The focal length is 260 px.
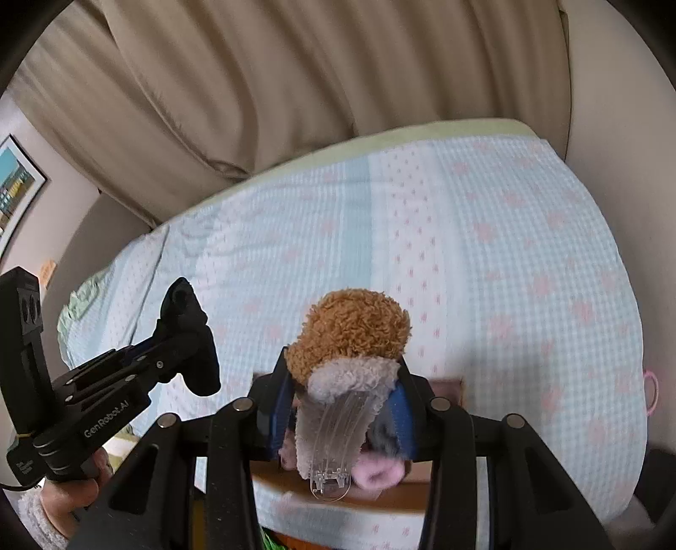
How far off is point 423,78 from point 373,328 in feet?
2.75

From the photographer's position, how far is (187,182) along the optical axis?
1003 mm

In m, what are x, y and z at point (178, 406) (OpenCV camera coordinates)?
(-0.412, 0.309, 0.531)

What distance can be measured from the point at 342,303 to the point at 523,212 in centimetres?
51.7

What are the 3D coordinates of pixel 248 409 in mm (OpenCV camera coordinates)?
(-29, 40, 75)

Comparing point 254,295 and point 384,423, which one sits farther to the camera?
point 254,295

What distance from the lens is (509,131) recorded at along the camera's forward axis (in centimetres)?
54.0

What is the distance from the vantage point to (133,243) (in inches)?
40.36

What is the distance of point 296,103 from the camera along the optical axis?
699 millimetres

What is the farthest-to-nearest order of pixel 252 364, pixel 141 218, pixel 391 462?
pixel 141 218
pixel 252 364
pixel 391 462

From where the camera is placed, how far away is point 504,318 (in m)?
0.35

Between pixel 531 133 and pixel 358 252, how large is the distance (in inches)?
26.16

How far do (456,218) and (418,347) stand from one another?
0.27 meters

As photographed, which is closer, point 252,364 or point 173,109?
point 252,364

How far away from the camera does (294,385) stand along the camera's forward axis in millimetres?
101

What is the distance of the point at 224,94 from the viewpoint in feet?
2.02

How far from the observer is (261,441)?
6.6cm

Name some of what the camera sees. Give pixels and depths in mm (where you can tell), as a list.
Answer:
- pink ring [653,388]
- box [447,386]: 286 mm
